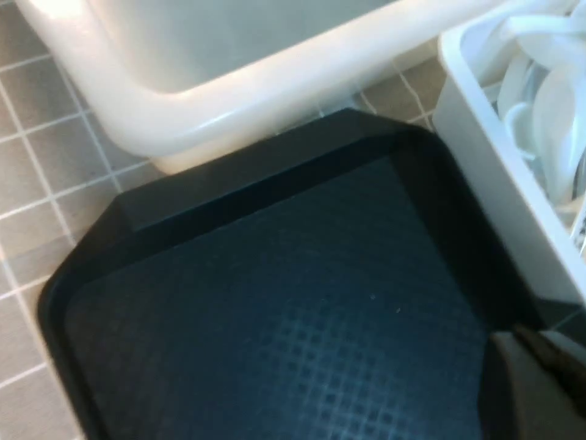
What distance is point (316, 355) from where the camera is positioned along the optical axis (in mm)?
365

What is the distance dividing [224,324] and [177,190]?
90 mm

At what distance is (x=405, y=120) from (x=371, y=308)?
15.2cm

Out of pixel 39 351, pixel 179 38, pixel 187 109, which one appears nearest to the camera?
pixel 187 109

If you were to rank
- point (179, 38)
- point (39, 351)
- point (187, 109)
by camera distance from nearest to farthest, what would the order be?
point (187, 109) < point (39, 351) < point (179, 38)

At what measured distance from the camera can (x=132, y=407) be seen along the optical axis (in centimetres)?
33.4

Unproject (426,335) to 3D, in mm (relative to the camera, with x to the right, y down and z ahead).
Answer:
(94, 82, 385)

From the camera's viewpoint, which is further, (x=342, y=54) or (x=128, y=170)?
(x=128, y=170)

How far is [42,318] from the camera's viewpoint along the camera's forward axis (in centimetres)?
33.2

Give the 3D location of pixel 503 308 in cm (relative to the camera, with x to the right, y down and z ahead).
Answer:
(15.7, 6.6, 40.6)

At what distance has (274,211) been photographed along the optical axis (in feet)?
1.265

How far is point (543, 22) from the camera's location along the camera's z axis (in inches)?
14.59

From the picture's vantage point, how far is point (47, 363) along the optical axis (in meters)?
0.335

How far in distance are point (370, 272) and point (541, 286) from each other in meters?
0.123

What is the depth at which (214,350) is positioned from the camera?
353 millimetres

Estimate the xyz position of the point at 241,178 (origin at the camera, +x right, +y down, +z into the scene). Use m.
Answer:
(-0.033, -0.027, 0.360)

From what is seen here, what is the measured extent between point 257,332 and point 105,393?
0.315 feet

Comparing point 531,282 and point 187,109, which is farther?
point 531,282

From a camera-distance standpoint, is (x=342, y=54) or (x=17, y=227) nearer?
(x=342, y=54)

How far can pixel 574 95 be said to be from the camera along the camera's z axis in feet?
1.162

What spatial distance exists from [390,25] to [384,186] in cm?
14.4

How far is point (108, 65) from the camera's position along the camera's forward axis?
24.1 cm

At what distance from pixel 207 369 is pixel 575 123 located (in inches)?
11.14
